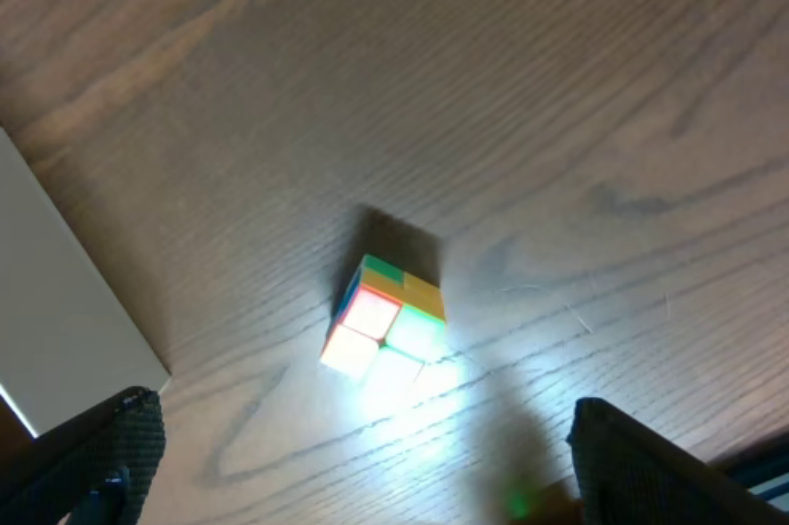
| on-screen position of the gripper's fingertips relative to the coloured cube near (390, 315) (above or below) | below |
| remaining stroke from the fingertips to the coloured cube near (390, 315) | 15.2 cm |
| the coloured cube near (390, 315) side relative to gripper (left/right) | right |
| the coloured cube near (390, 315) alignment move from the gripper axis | right: 1.3 cm, down: 7.1 cm |
